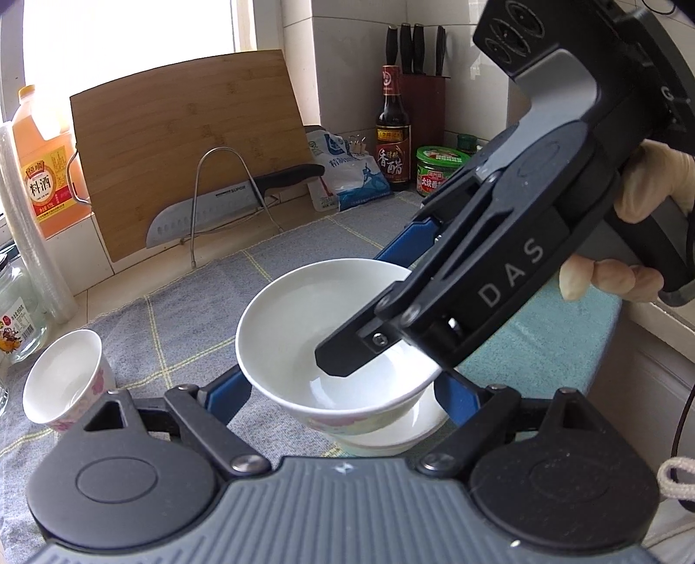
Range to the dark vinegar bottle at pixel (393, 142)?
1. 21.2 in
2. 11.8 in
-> 1
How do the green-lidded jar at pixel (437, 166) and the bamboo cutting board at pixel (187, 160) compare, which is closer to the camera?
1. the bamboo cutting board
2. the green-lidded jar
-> 1
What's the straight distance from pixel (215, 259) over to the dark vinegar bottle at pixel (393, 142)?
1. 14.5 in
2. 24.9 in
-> 1
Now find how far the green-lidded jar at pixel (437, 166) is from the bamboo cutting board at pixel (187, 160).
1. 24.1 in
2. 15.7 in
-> 2
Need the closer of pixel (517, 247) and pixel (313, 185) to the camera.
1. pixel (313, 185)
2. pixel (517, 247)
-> 2
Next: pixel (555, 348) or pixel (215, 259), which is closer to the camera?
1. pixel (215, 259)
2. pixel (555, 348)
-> 2
